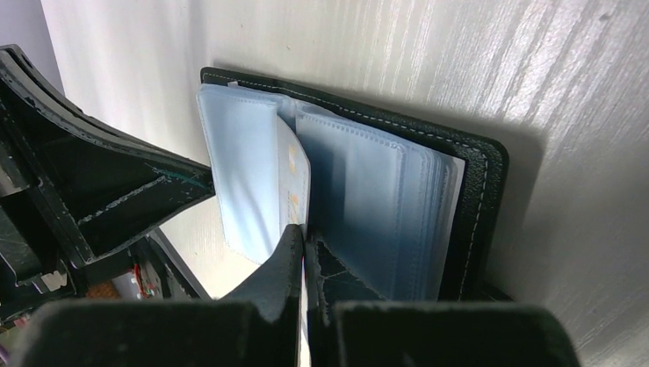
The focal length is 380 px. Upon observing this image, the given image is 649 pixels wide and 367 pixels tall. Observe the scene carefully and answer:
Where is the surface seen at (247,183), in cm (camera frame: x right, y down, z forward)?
(-3.8, 0.0, 18.4)

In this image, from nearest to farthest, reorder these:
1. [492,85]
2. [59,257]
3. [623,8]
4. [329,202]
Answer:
1. [623,8]
2. [492,85]
3. [329,202]
4. [59,257]

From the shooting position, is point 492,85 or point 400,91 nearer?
point 492,85

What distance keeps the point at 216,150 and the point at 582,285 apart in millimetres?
158

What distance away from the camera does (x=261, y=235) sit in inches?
7.52

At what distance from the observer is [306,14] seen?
13.6 cm

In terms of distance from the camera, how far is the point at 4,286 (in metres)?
0.349

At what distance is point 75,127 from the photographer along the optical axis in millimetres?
159

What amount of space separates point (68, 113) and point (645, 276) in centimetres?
20.9

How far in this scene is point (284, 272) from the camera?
9.3 centimetres

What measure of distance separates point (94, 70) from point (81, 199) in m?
0.277

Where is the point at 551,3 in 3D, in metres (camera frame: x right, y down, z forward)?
(0.047, -0.037, 0.081)

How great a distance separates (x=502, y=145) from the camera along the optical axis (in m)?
0.096

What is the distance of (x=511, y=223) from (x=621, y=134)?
0.032 metres

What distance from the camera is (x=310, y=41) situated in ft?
0.452

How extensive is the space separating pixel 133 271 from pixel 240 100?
380 mm

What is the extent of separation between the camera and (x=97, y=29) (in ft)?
1.105

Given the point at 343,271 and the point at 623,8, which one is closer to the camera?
the point at 623,8

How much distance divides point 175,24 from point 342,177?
0.155 metres

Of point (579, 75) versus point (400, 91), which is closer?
point (579, 75)

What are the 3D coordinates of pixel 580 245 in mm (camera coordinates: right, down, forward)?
(60, 15, 90)

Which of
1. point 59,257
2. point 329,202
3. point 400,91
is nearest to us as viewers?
point 400,91

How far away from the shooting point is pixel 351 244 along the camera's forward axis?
0.456 ft
